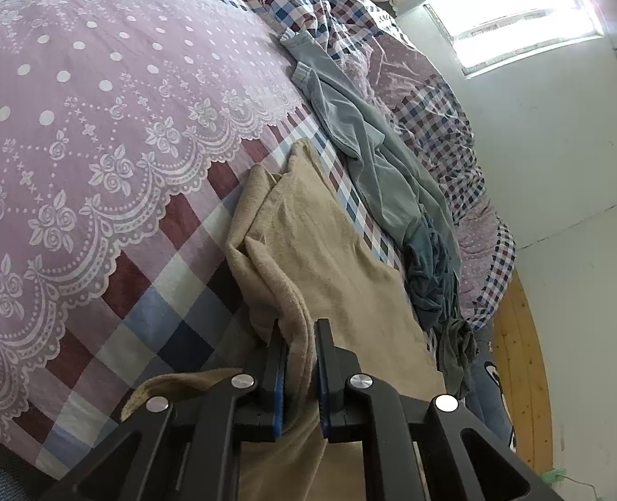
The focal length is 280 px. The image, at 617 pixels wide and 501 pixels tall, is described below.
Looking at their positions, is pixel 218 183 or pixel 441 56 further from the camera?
pixel 441 56

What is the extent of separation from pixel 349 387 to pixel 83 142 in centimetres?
15.8

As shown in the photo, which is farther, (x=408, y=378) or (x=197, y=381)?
(x=408, y=378)

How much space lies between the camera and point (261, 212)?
0.166 m

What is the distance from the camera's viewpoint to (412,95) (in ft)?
2.412

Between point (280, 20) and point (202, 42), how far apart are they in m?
0.425

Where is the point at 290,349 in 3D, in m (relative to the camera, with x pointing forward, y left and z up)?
(0.103, 0.007, -0.038)

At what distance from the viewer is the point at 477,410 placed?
73.0 cm

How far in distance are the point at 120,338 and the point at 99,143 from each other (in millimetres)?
99

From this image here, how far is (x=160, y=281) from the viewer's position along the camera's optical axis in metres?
0.125

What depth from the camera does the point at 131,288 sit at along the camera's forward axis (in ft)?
0.368

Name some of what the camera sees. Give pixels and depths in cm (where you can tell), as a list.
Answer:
- tan garment (327, 268): 21.8 cm
- pink lace-printed cover (79, 124)
- grey-green garment (372, 169): 45.8 cm
- checked bed cover (133, 332): 11.0 cm

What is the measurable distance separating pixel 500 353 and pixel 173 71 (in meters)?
1.575

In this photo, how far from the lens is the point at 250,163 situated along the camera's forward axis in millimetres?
199

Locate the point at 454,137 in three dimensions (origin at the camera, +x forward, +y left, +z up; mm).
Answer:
(860, -540, 415)

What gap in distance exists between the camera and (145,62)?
13.2 cm

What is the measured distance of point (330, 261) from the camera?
0.226 metres

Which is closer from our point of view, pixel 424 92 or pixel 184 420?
pixel 184 420
